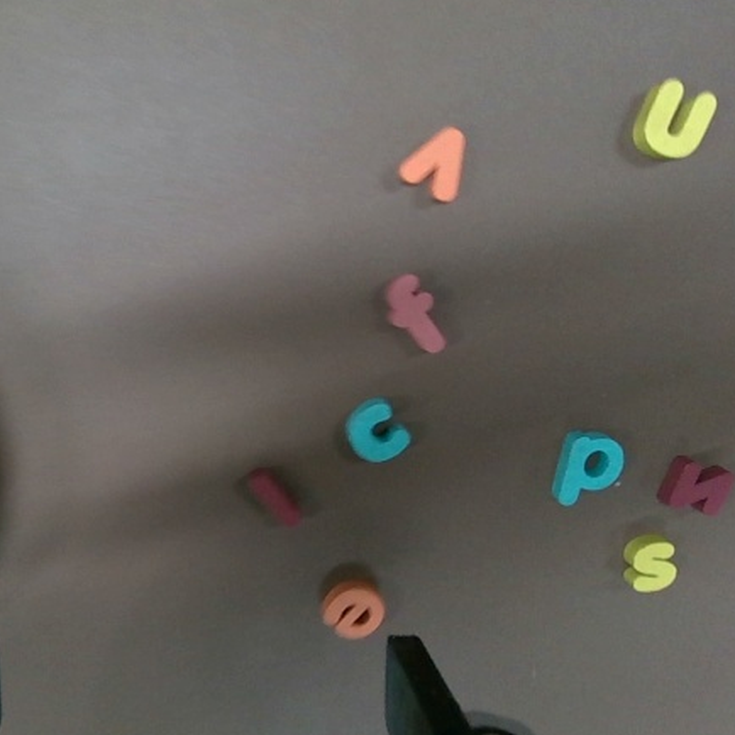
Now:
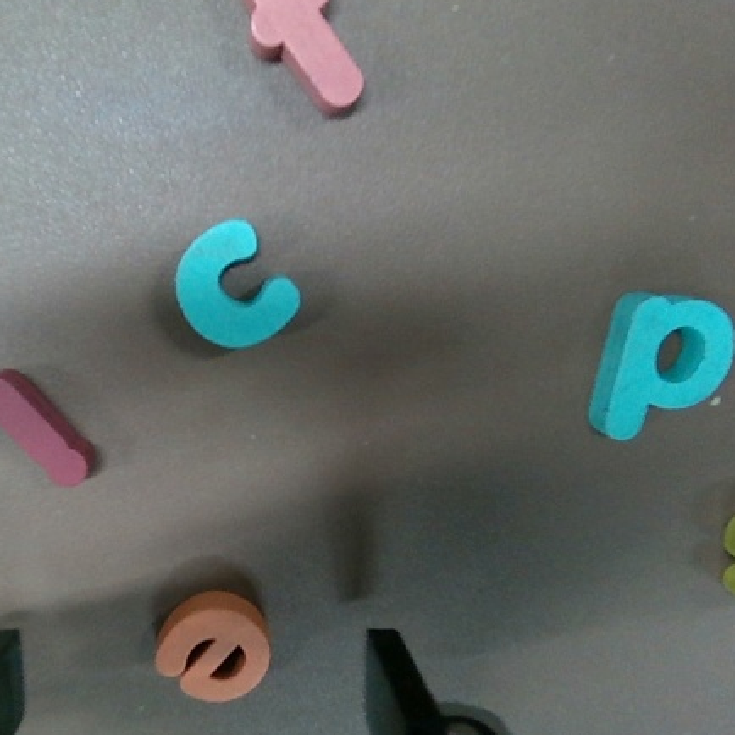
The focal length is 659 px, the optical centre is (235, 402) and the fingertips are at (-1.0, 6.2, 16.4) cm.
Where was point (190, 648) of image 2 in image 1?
[341, 610]
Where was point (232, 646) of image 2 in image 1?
[363, 608]
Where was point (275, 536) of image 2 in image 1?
[387, 550]
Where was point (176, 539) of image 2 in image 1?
[337, 552]
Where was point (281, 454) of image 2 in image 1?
[396, 509]
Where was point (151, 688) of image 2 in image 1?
[317, 631]
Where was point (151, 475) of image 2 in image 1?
[329, 520]
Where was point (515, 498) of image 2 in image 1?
[513, 532]
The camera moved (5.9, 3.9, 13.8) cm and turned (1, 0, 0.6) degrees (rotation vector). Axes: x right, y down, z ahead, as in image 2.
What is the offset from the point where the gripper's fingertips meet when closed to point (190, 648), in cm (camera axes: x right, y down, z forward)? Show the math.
Same point in image 1: (341, 610)
Lens distortion: small
With the camera's turn undone = (341, 610) rotated by (-1, 0, -0.6) degrees = (344, 622)
Shift in x = 344 − 190 = 154 px
Pixels from centre = 344 − 235 = 109 px
Depth = (focal length × move right − pixels from centre × move ahead) / shift = (659 × 5.9 − 109 × 13.8) / 154 = (3888.1 − 1504.2) / 154 = 2383.9 / 154 = 15.5 cm
Right of the camera = (x − centre x) × depth / focal length = (190 − 235) × 15.5 / 659 = -1.1 cm
Down from the camera = (y − centre y) × depth / focal length = (648 − 402) × 15.5 / 659 = 5.8 cm
From the fingertips = (right, down, depth) − fingertips = (-1.1, 5.8, 15.5) − (-1.0, 6.2, 16.4) = (-0.1, -0.4, -0.9) cm
Between the fingers? yes
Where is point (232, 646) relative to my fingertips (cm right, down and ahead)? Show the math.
Same point in image 1: (363, 608)
Lens distortion: small
With the camera's turn undone = (363, 608) rotated by (-1, 0, -0.6) degrees = (366, 619)
Shift in x = 366 − 232 = 134 px
Pixels from centre = 366 − 235 = 131 px
Depth = (focal length × move right − pixels from centre × move ahead) / shift = (659 × 5.9 − 131 × 13.8) / 134 = (3888.1 − 1807.8) / 134 = 2080.3 / 134 = 15.5 cm
Right of the camera = (x − centre x) × depth / focal length = (232 − 235) × 15.5 / 659 = -0.1 cm
Down from the camera = (y − centre y) × depth / focal length = (646 − 402) × 15.5 / 659 = 5.7 cm
From the fingertips = (right, down, depth) − fingertips = (-0.1, 5.7, 15.5) − (-1.0, 6.2, 16.4) = (0.9, -0.5, -0.9) cm
Between the fingers? yes
